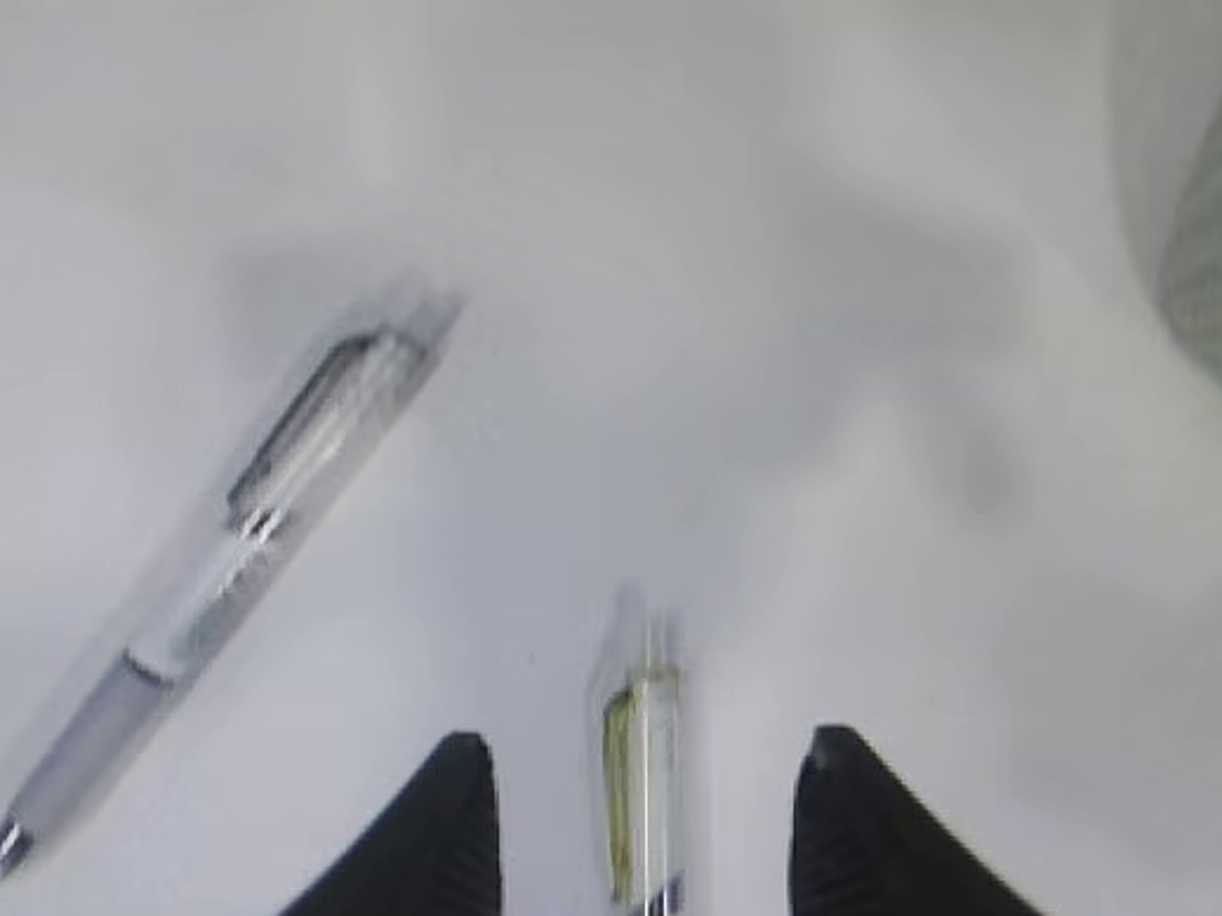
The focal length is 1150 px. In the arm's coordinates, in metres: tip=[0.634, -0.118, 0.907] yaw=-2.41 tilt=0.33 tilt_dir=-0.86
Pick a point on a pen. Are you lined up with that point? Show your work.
Pen: pixel (373, 375)
Going straight down, the gripper lands at: (626, 591)
Error right in the image ~ -0.050 m
Error up in the image ~ 0.043 m
Image right, in the arm's axes = (cos(yaw), sin(yaw)) = (cos(-2.41), sin(-2.41)) = (-0.744, -0.668)
Image up, in the arm's axes = (-sin(yaw), cos(yaw)) = (0.668, -0.744)
Move = error right * image right + error up * image up = -0.050 * (-0.744, -0.668) + 0.043 * (0.668, -0.744) = (0.066, 0.001) m
New position = tip + move = (0.634, -0.118) + (0.066, 0.001) = (0.700, -0.117) m
Length of the move = sqrt(0.066**2 + 0.001**2) = 0.066 m
Lined up (within 0.02 m)? 0.066 >= 0.02, so no
